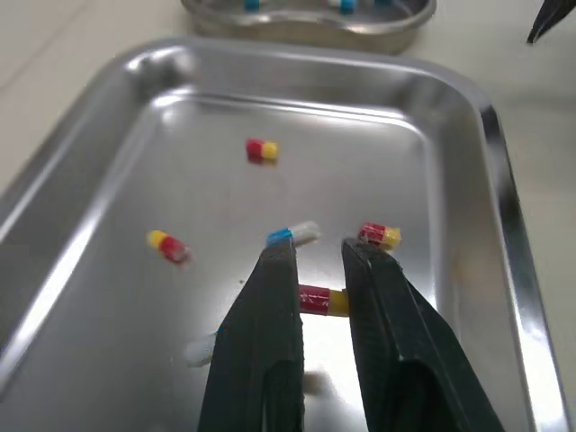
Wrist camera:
Taking 0.2 m as the threshold, is the red-yellow capsule at column 322, row 301 beyond it from the camera? No
Taking 0.088 m as the threshold, is the surface at column 388, row 209 beyond it from the camera? Yes
Taking 0.07 m as the threshold, is the surface at column 216, row 241 beyond it from the camera? Yes
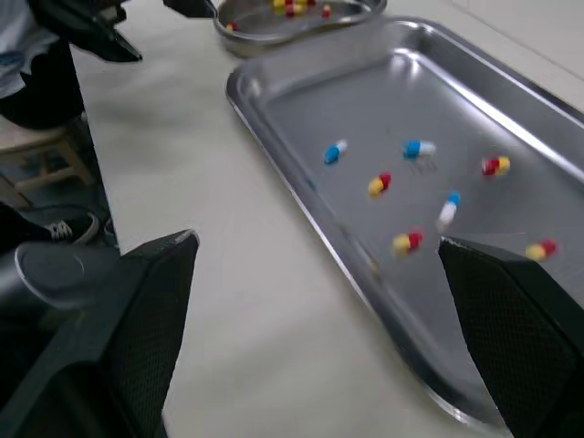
Taking 0.18 m as the threshold, is the surface at column 441, row 251 beyond it from the camera? No
Taking 0.4 m as the threshold, is the surface at column 565, row 205 beyond it from the camera? No
Taking 0.1 m as the threshold, is the tray at column 364, row 109 beyond it from the camera? Yes
